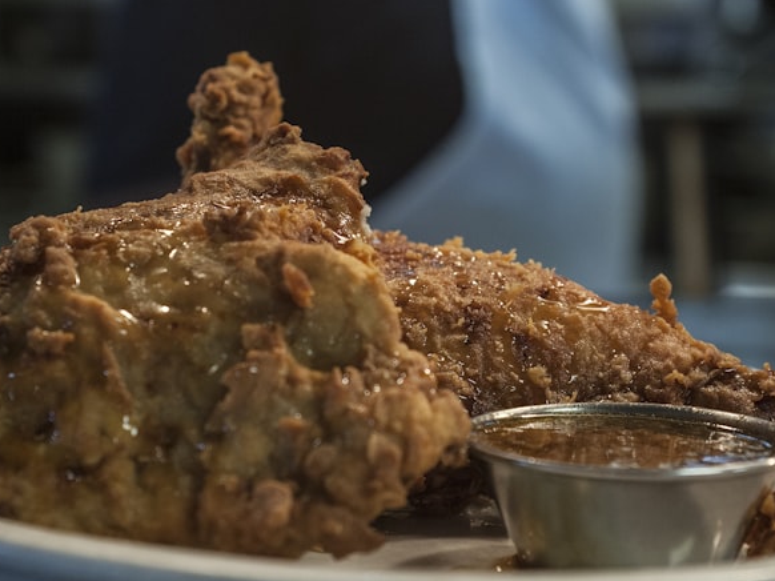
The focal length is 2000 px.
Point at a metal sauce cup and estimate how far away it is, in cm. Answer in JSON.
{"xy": [622, 485], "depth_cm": 40.0}
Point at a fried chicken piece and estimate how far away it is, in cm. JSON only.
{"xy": [510, 304], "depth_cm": 49.4}
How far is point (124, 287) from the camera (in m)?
0.42
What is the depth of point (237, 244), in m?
0.42
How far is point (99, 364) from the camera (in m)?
0.40
